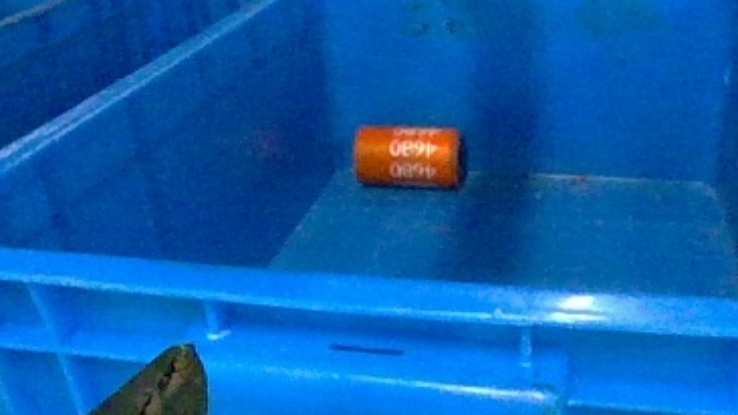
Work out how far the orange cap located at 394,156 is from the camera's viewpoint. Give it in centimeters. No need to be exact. Around 60 cm
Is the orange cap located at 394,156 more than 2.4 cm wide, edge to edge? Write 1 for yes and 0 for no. 1
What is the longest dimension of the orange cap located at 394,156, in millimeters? Around 83 mm
